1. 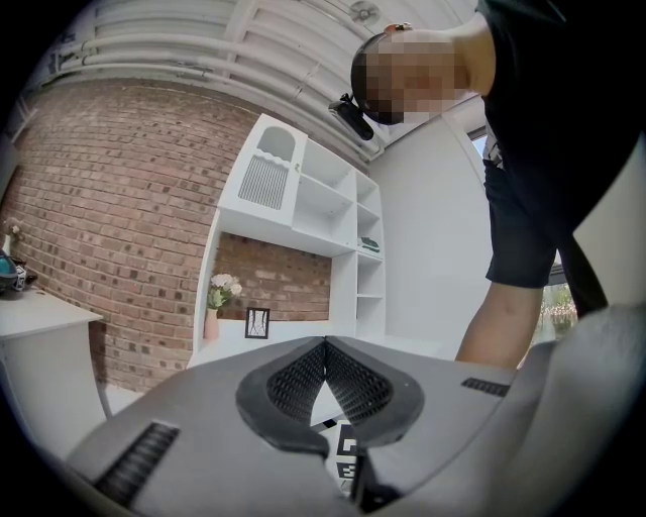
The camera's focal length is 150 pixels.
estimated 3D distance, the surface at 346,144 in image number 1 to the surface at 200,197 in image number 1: 1581 mm
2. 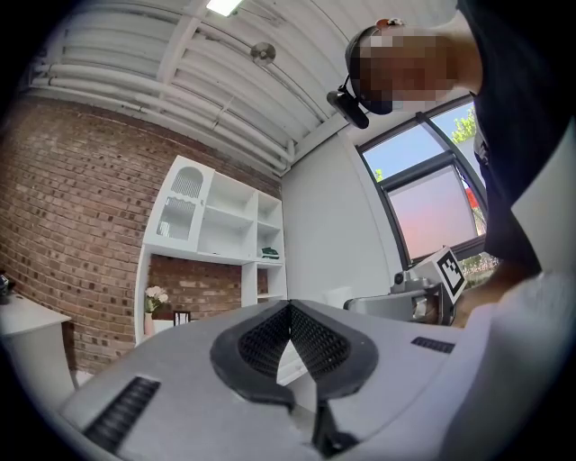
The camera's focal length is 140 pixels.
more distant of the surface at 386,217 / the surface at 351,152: the surface at 351,152
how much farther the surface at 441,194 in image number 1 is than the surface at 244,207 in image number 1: 516 mm
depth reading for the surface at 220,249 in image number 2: 1086 mm
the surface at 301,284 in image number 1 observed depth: 1021 mm
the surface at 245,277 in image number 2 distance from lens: 1076 mm
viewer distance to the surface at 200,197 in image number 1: 716 mm
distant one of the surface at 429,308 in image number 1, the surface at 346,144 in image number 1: the surface at 346,144 in image number 1
